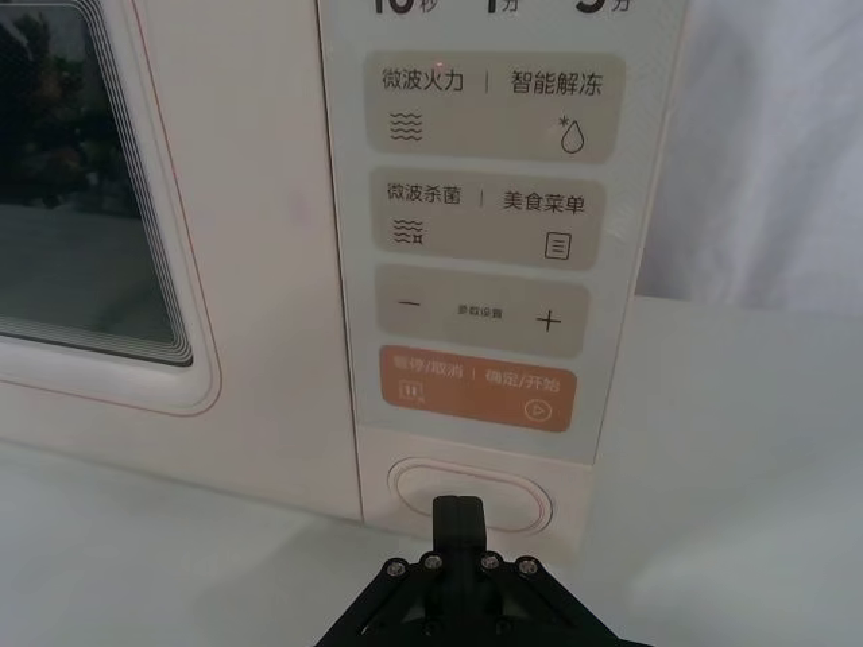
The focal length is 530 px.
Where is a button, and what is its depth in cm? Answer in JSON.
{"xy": [510, 504], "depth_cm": 18.0}
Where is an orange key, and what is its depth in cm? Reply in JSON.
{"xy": [465, 388], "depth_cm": 16.0}
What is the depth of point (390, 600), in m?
0.13
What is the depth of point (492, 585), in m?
0.14
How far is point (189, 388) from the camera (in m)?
0.20
